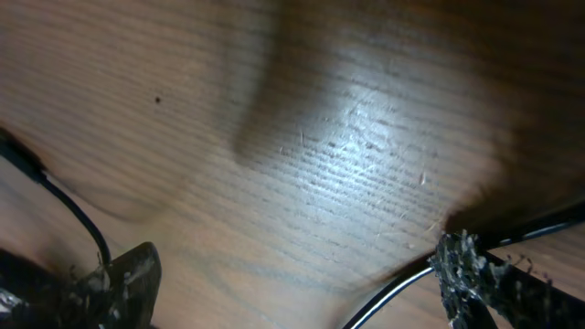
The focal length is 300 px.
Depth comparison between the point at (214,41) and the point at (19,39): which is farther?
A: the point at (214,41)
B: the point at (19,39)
B
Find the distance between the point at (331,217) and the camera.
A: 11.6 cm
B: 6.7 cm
A
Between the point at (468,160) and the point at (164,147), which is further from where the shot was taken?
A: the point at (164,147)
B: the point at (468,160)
A
